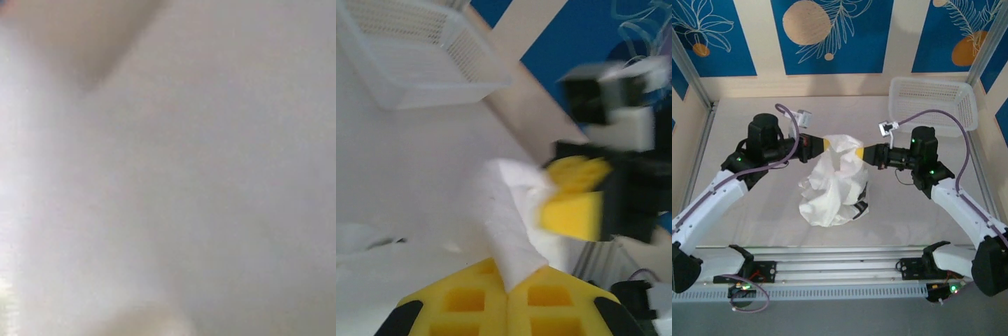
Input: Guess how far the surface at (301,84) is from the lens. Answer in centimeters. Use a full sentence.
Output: The distance from the camera to the surface at (301,84) is 53.8 cm.
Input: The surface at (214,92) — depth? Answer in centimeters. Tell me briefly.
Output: The surface at (214,92) sits 60.8 cm from the camera.
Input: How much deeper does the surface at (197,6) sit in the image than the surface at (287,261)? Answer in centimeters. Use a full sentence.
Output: The surface at (197,6) is farther from the camera than the surface at (287,261) by 26.4 cm.
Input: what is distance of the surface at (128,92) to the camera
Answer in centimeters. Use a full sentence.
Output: The range from the camera to the surface at (128,92) is 70.6 cm.
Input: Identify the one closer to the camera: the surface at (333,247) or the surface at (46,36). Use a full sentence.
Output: For the surface at (333,247) versus the surface at (46,36), closer to the camera is the surface at (333,247).
